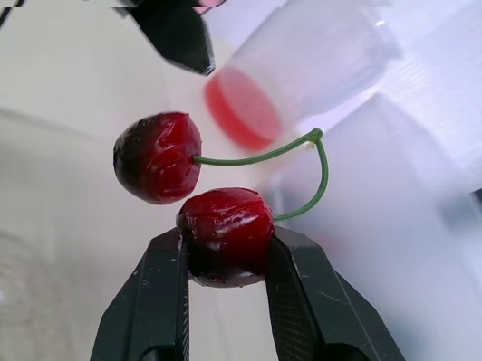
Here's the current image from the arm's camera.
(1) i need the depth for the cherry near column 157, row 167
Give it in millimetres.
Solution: 102 millimetres or so.
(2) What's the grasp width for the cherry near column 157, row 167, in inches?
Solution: Looks like 1.0 inches.
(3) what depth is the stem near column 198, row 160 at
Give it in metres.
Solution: That's 0.110 metres.
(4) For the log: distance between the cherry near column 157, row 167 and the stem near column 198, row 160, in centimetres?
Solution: Approximately 1.5 centimetres.
